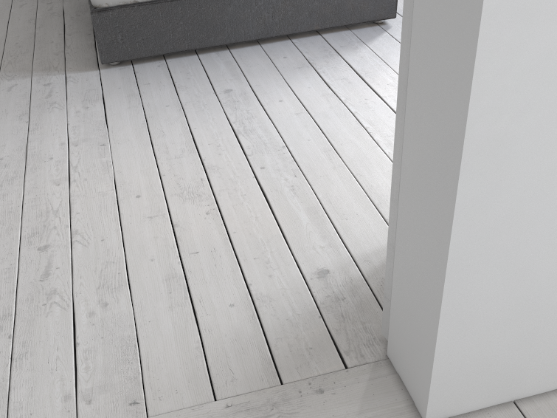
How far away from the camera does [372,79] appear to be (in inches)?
123

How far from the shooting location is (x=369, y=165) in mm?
2518

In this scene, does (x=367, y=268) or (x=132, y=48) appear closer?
(x=367, y=268)

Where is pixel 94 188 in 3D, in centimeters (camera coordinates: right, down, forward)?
(-70, -8, 247)

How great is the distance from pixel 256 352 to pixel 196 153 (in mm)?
1110

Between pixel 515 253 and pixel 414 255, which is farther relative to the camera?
pixel 414 255

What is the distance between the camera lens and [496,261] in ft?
4.33

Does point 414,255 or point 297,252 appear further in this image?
point 297,252

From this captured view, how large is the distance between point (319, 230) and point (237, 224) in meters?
0.28

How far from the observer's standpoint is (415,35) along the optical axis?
1222 mm

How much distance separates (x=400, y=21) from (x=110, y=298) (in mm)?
2518

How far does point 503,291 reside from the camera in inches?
54.2

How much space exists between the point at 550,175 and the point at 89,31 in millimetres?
3270

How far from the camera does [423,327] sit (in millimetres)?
1463

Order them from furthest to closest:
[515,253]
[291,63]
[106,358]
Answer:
[291,63]
[106,358]
[515,253]

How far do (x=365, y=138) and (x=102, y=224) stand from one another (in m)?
1.11

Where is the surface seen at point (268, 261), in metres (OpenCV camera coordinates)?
(-0.03, 0.17, 2.08)

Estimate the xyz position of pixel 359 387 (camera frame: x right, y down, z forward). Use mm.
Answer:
(204, 449, 1659)

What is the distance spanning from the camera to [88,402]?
1.66 m

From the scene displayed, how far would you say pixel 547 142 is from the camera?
3.86ft

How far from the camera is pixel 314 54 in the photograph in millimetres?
3424

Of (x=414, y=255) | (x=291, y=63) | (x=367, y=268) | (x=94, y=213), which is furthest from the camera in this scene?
(x=291, y=63)

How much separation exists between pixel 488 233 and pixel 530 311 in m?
0.28
